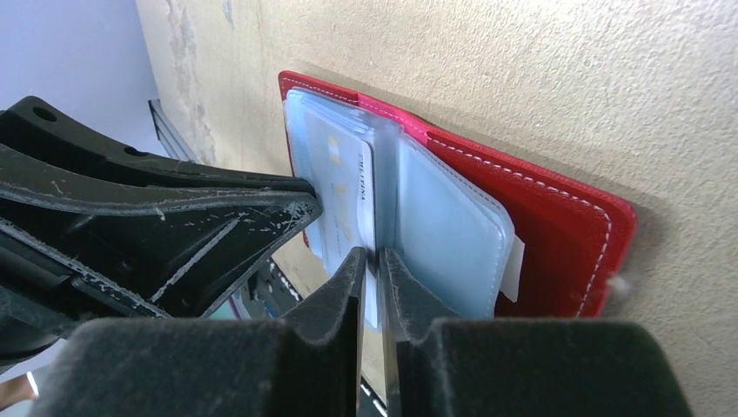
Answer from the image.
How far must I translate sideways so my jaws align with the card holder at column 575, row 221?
0.049m to the right
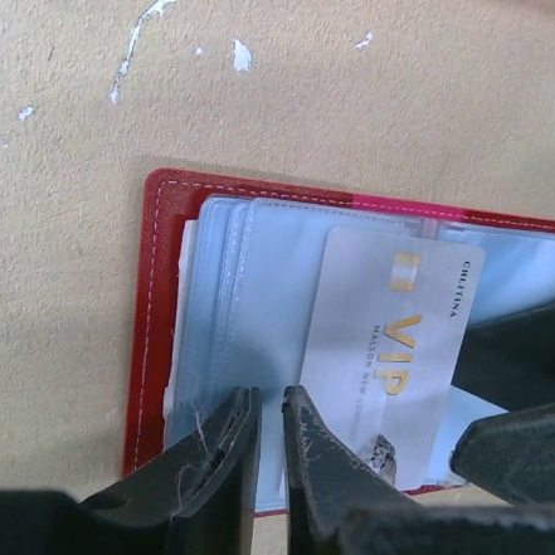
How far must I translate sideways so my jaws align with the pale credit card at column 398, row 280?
0.037m to the right
